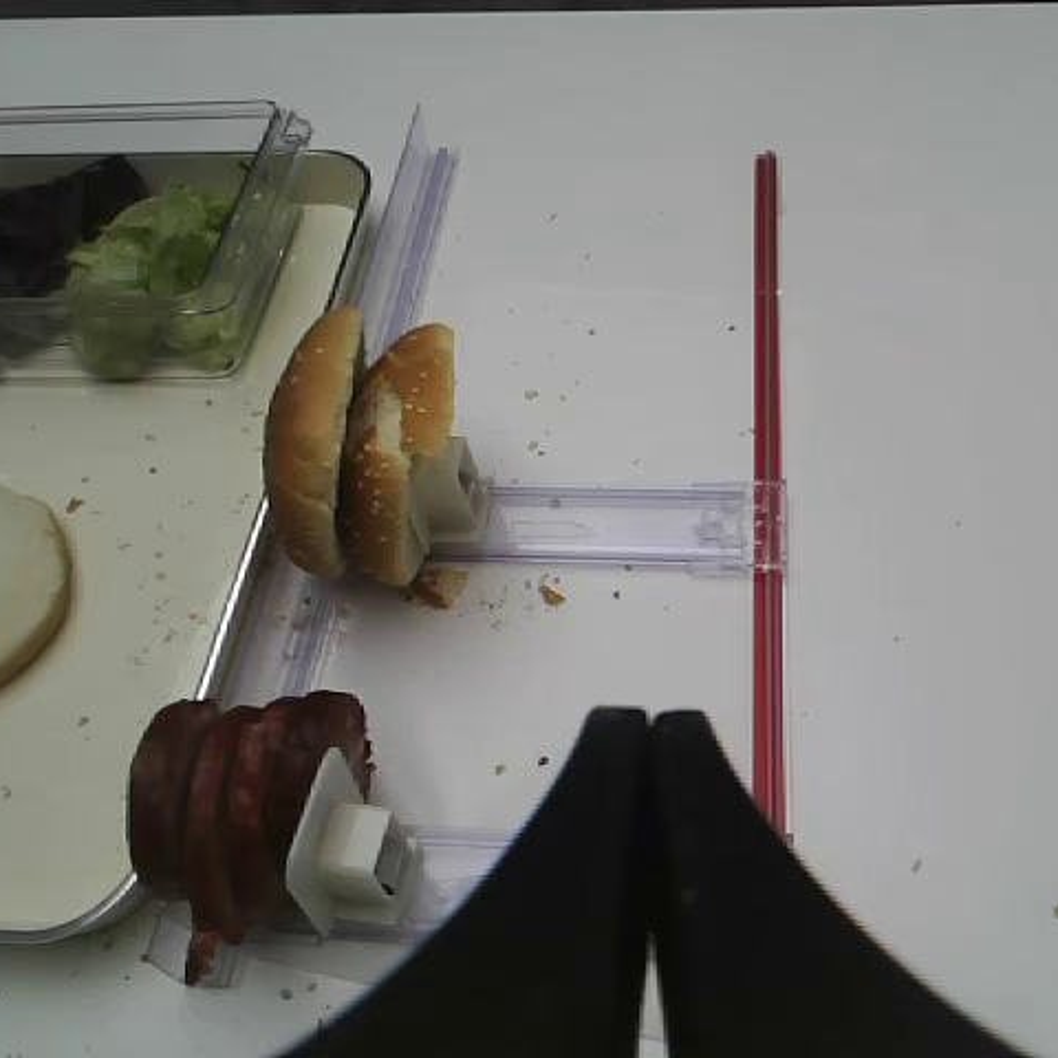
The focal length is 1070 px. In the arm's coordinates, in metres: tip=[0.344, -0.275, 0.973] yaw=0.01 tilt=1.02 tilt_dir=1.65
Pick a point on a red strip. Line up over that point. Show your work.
Red strip: pixel (770, 783)
Where the gripper would land: (723, 1054)
Gap right in the picture ≈ 0.017 m
Gap up in the picture ≈ 0.076 m
Picture right, in the arm's axes = (cos(yaw), sin(yaw)) = (cos(0.01), sin(0.01)) = (1.000, 0.010)
Picture up, in the arm's axes = (-sin(yaw), cos(yaw)) = (-0.010, 1.000)
Move = gap right × picture right + gap up × picture up = 0.017 × (1.000, 0.010) + 0.076 × (-0.010, 1.000) = (0.016, 0.076) m
Target = tip + move = (0.344, -0.275) + (0.016, 0.076) = (0.360, -0.199) m
Length of the move = √(0.016² + 0.076²) = 0.078 m
Lined up before moving (within 0.02 m)? 0.078 ≥ 0.02, so no
